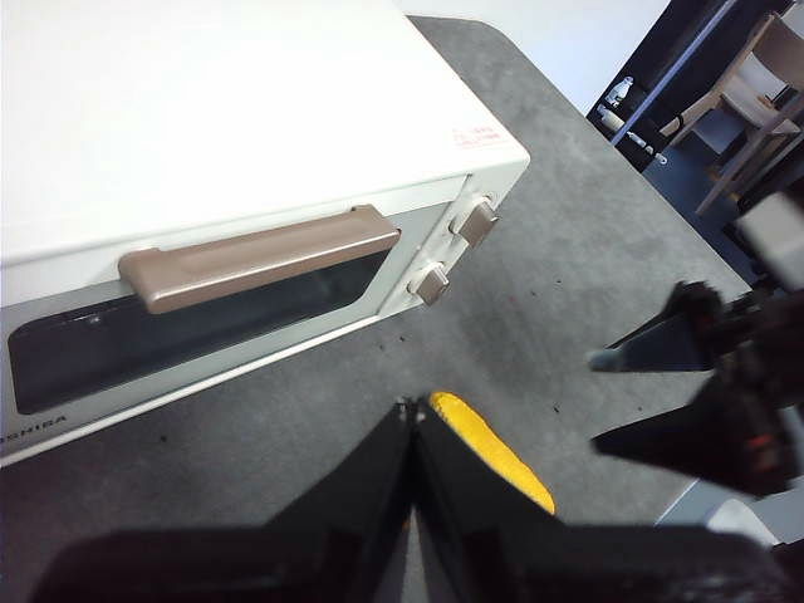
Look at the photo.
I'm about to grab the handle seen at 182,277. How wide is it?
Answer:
2.5 cm
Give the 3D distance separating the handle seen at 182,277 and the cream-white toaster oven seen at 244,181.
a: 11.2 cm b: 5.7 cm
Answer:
b
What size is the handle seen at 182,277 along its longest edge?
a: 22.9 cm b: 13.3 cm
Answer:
b
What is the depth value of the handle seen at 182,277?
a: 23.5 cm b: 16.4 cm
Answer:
a
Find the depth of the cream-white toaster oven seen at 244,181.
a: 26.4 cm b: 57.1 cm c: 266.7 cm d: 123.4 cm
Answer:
a
